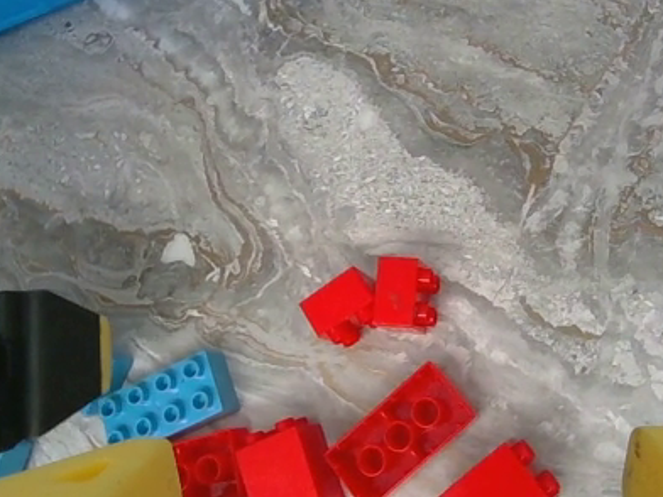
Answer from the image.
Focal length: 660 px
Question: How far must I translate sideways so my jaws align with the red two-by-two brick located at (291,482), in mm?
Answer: left: 44 mm

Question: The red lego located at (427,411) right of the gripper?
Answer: yes

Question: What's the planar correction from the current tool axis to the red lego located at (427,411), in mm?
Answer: right: 15 mm, down: 133 mm

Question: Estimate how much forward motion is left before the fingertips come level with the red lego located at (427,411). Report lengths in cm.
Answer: 15.9 cm

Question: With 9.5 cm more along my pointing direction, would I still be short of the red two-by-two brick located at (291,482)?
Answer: yes

